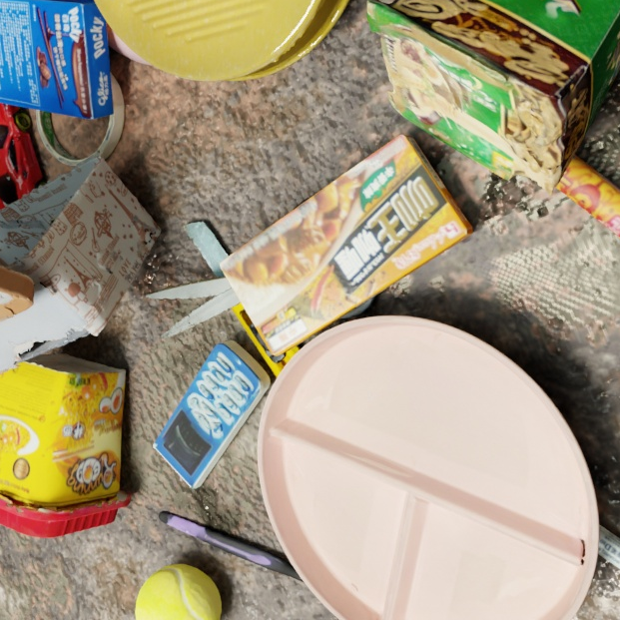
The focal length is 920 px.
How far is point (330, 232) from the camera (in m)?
0.581
